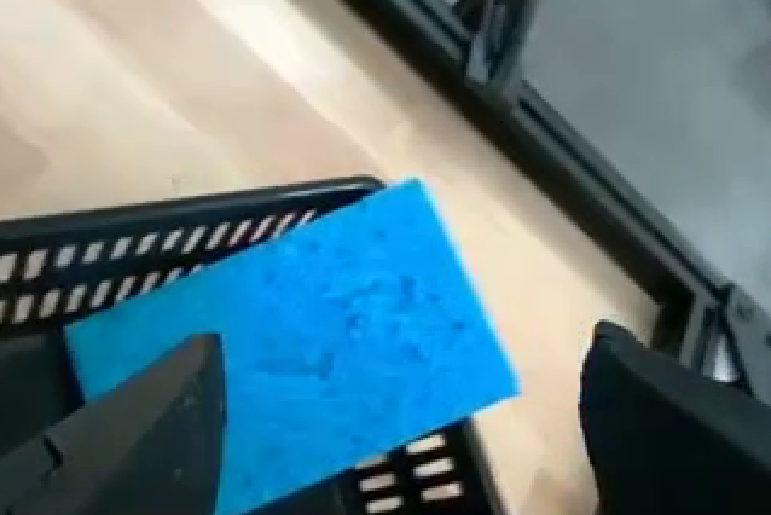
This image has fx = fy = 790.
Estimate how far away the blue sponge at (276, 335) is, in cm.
20.6
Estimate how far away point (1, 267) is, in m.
0.20
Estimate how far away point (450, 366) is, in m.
0.20
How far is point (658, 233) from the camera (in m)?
0.35
